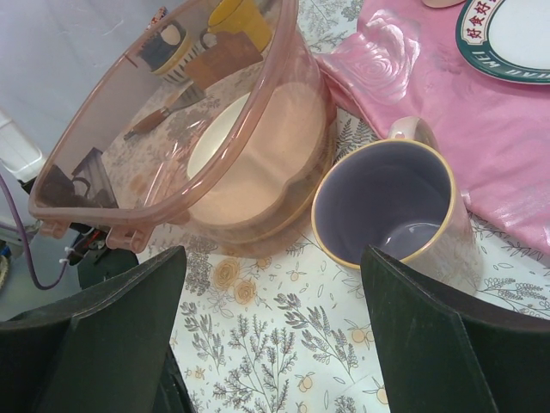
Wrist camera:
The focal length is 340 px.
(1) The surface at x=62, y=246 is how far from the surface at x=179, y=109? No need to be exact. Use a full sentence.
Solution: The surface at x=62, y=246 lies at a distance from the surface at x=179, y=109 of about 0.40 m.
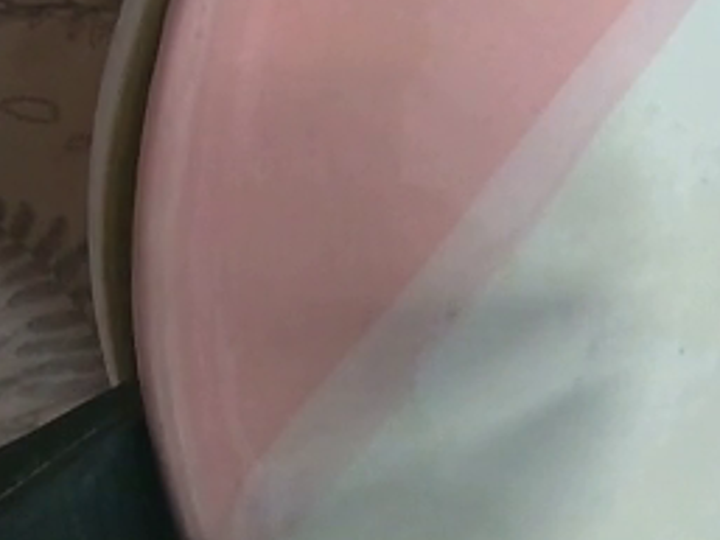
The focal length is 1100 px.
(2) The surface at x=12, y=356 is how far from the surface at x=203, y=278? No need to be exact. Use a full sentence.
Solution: The surface at x=12, y=356 lies at a distance from the surface at x=203, y=278 of about 0.09 m.
